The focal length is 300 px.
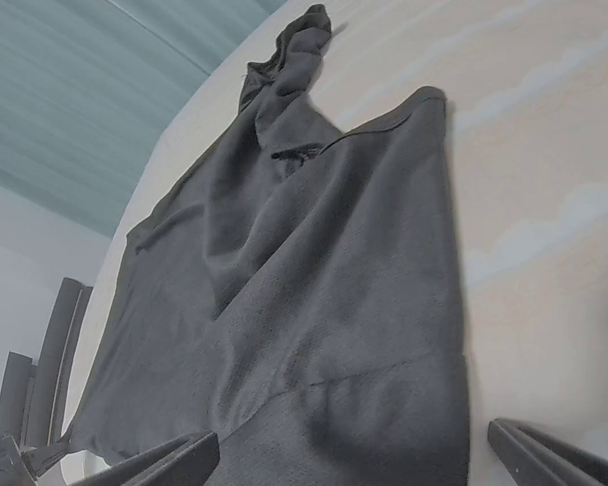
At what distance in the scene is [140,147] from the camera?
1754mm

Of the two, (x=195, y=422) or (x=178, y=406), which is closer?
(x=195, y=422)

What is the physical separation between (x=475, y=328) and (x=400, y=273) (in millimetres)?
35

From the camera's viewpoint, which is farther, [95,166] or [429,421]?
[95,166]

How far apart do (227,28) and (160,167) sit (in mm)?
962

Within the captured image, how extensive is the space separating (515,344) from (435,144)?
0.315 feet

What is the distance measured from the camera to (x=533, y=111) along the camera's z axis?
0.348 feet

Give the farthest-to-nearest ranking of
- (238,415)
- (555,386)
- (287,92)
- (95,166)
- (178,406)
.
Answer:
(95,166) > (287,92) > (178,406) > (238,415) > (555,386)

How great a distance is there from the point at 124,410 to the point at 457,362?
12.97 inches

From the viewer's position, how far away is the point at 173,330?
9.63 inches

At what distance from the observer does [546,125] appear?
0.325 ft

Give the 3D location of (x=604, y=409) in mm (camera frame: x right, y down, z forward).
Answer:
(82, 43, 47)

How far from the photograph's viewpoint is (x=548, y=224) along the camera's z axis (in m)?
0.084

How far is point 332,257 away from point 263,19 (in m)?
1.562

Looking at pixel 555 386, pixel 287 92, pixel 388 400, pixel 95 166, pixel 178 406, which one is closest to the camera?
pixel 555 386

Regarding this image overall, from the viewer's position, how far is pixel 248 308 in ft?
0.503

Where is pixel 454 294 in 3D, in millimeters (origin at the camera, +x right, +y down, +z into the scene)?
(52, 17, 93)

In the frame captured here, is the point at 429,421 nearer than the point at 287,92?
Yes

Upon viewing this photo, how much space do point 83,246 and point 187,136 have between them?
214.5 cm

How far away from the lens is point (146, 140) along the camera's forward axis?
1718 millimetres

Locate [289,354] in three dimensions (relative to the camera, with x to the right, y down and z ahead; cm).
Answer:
(-0.7, 5.0, 12.7)

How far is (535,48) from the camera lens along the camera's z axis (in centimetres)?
11.9

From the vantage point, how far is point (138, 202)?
31.79 inches
